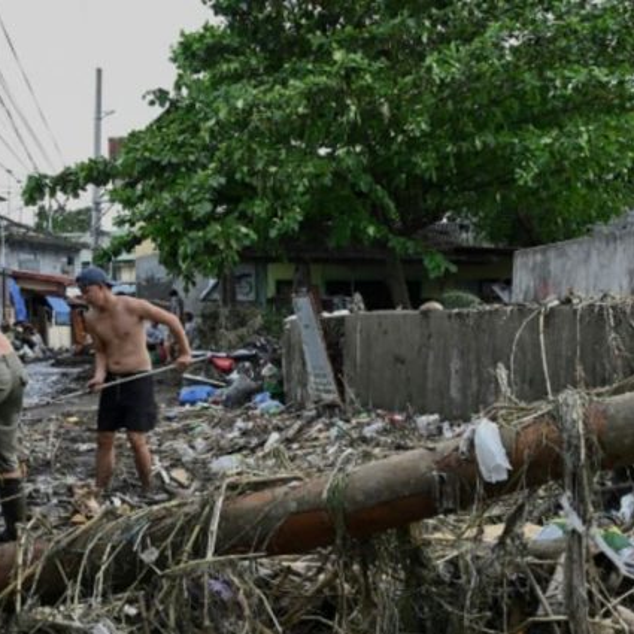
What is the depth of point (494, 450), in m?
2.996
